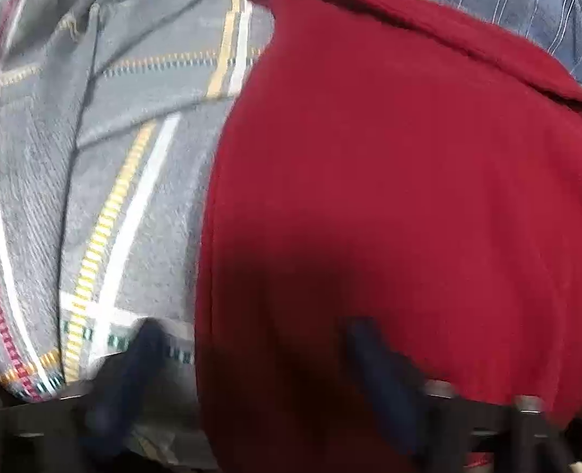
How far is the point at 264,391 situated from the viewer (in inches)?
4.46

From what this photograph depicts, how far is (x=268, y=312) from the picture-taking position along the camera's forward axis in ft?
0.410

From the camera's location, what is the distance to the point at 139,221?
13.2 centimetres

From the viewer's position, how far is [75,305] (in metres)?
0.116

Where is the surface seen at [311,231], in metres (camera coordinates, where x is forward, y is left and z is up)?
(0.140, -0.008, 0.002)

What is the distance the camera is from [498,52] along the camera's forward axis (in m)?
0.247

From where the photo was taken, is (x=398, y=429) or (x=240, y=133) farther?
(x=240, y=133)

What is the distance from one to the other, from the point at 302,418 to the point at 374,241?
0.257 ft

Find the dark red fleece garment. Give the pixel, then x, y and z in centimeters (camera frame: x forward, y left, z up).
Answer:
[414, 202], at (15.5, -6.0, 1.6)

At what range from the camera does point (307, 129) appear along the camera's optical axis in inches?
6.27

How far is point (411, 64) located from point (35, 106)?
24.4 centimetres

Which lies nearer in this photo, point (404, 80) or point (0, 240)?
point (0, 240)

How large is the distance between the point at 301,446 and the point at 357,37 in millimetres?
246

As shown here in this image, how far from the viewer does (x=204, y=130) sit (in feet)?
0.508

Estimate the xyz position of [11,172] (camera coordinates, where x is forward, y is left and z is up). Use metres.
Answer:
(0.123, 0.139, 0.033)

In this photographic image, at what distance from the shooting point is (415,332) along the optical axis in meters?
0.133

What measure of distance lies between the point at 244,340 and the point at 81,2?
29.7cm

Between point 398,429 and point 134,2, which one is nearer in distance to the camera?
point 398,429
